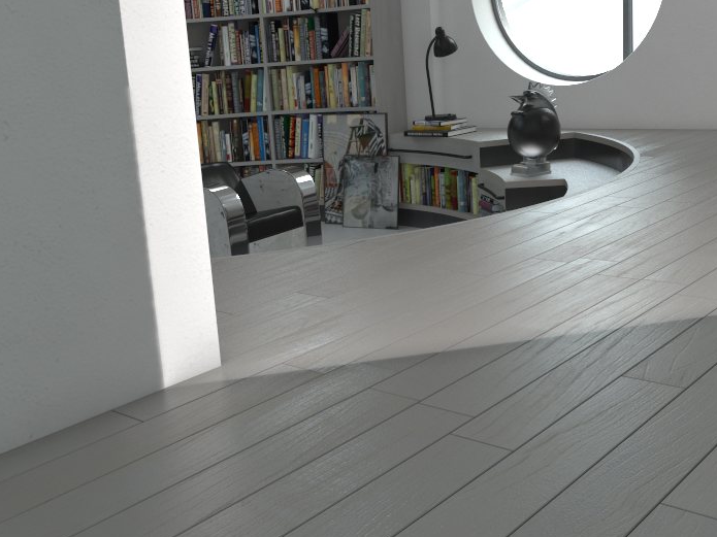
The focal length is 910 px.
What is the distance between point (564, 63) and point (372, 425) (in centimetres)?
2553

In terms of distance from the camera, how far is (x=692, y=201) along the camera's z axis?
3.53 meters

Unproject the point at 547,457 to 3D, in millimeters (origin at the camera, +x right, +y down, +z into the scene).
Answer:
(308, 308, 1512)

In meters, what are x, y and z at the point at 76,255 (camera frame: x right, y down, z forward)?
(-0.54, -0.03, 1.73)

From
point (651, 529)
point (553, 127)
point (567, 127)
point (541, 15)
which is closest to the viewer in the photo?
point (651, 529)

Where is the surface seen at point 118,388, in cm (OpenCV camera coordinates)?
(-48, 24, 184)

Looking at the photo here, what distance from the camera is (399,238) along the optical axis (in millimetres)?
3229

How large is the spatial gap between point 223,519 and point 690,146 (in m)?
4.32

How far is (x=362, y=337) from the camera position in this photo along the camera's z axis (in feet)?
7.15

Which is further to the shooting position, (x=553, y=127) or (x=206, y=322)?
(x=553, y=127)

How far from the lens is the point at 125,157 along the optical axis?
179 cm

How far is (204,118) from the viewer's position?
7.24 meters

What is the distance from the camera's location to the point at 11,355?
1655mm

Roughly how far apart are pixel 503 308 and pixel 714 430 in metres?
0.81

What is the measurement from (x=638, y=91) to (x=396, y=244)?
352cm

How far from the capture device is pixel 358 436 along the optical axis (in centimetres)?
164

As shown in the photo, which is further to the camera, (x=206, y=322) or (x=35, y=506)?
(x=206, y=322)

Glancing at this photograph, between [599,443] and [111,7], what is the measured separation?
1.20 metres

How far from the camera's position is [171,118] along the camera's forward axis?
187cm

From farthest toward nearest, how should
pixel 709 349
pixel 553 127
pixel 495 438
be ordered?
1. pixel 553 127
2. pixel 709 349
3. pixel 495 438

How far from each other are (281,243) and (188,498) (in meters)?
3.98

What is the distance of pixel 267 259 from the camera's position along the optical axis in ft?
10.0

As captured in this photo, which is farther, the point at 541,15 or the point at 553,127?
the point at 541,15
